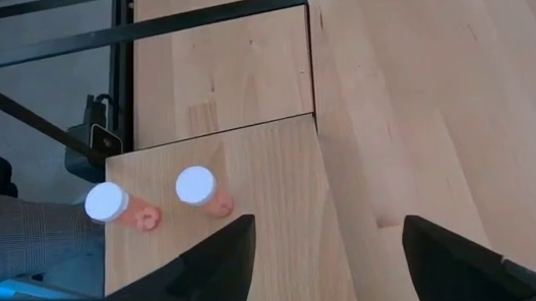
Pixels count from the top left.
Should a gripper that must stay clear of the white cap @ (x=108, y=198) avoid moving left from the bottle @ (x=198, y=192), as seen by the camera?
yes
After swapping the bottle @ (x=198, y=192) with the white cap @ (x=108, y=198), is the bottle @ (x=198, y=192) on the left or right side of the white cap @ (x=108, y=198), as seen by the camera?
left
